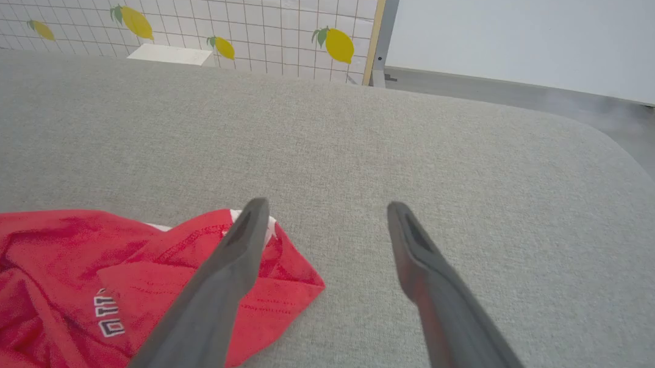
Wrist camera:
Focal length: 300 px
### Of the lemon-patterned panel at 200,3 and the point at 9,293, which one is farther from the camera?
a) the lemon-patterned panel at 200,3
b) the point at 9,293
a) the lemon-patterned panel at 200,3

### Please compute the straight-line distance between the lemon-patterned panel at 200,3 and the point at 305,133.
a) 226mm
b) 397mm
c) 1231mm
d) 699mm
d) 699mm

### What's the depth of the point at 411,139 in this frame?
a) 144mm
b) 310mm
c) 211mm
b) 310mm

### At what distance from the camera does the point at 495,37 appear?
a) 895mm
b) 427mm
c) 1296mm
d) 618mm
a) 895mm

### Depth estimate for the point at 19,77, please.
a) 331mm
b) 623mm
a) 331mm

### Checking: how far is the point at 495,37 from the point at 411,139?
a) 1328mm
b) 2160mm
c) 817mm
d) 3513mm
c) 817mm

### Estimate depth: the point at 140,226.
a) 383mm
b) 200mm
b) 200mm

